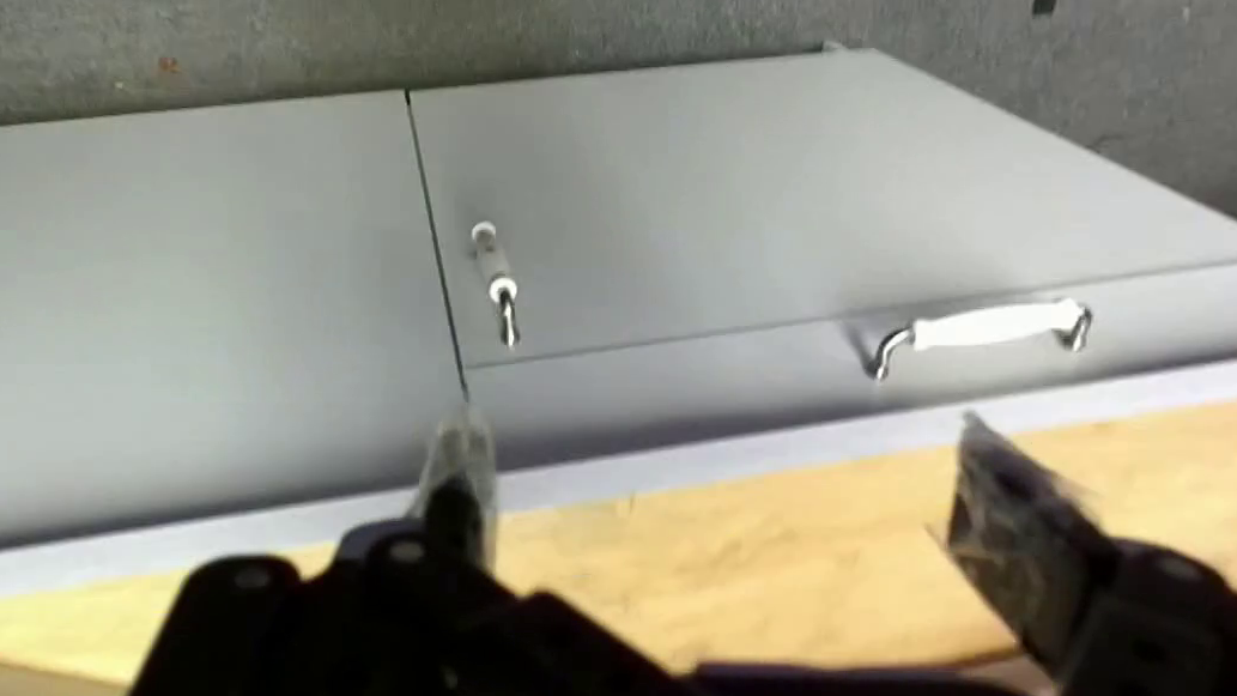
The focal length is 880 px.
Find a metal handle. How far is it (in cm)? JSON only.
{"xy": [994, 325], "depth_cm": 50.2}
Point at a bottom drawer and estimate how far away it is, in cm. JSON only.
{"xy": [707, 388], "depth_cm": 49.0}
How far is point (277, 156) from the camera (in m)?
0.86
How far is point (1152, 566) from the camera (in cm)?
11.3
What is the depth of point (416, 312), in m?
0.58
